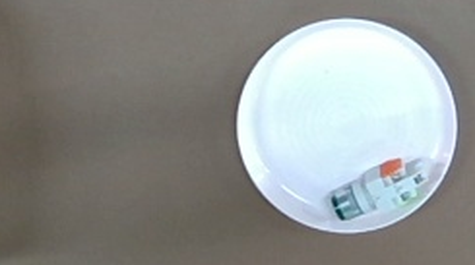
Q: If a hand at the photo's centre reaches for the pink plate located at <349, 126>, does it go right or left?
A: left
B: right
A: B
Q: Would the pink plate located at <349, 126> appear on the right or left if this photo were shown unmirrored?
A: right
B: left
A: A
